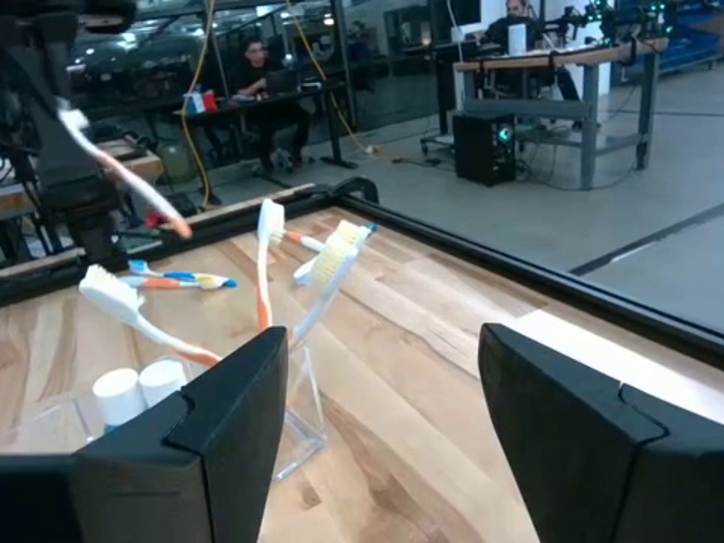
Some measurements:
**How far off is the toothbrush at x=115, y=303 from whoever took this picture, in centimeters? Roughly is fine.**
23 centimetres

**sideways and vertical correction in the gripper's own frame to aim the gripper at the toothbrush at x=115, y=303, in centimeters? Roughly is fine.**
left 12 centimetres, then down 4 centimetres

